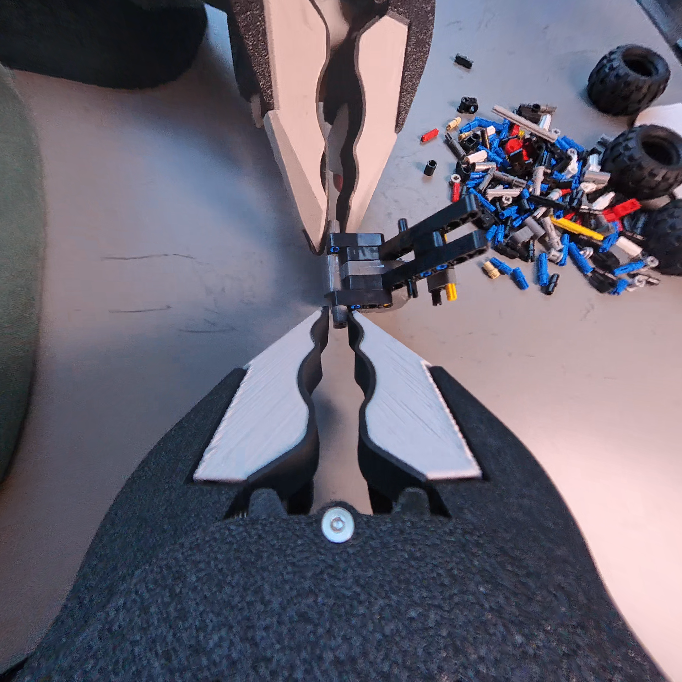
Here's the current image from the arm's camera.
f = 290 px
- So how far away from us is the spot at pixel (95, 484) in this picture, in inches? Number only.
= 5.8
- distance camera the spot at pixel (16, 176)
(in inches) Number only.
= 7.1
- Estimate the distance that separates the spot at pixel (436, 190) and the spot at pixel (7, 191). (in inches) Number only.
= 10.9
- How far are the spot at pixel (568, 0) and the spot at pixel (490, 307) from each other, in inches? Number only.
= 14.1
- In three-dimensional space, how far apart are the spot at pixel (16, 176) and the spot at pixel (597, 153), in inches? Number only.
= 16.2
- How far does the spot at pixel (568, 0) lie from the point of view of this shot, in inches? Number only.
= 11.3
